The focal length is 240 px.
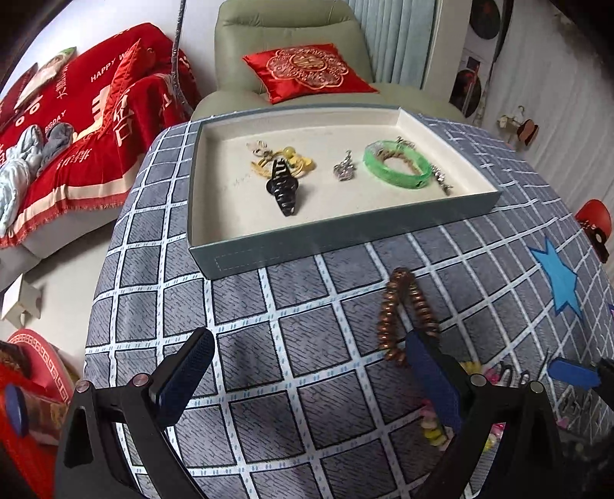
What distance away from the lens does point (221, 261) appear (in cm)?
13.7

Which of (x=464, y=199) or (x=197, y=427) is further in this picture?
(x=464, y=199)

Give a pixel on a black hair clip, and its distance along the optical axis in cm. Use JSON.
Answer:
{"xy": [282, 188], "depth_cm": 17.4}

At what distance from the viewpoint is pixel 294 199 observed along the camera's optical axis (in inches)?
7.00

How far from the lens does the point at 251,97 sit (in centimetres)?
59.7

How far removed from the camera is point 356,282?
0.153m

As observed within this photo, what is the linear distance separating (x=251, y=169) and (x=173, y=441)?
9.18 inches

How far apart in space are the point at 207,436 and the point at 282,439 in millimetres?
42

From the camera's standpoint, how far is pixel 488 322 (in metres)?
0.136

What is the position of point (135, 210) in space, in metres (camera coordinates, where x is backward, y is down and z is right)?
(-0.179, -0.050, -0.168)

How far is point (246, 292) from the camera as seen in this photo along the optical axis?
0.146 m

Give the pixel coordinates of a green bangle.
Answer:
[395,169]

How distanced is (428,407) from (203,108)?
29.75 inches

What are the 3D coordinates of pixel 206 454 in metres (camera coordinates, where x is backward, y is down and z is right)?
(-0.088, 0.104, -0.056)

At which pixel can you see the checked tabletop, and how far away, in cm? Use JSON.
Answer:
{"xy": [269, 326], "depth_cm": 13.4}

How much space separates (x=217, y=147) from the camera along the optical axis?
0.807 feet

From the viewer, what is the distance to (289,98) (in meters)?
0.645

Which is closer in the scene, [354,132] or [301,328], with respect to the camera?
[301,328]

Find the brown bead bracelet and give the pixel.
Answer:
(403, 315)

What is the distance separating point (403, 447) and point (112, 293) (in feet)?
0.718

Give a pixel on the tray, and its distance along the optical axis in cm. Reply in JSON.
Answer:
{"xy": [269, 253], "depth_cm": 14.6}

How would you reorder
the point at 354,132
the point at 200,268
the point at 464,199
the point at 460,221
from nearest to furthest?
the point at 200,268 < the point at 464,199 < the point at 460,221 < the point at 354,132
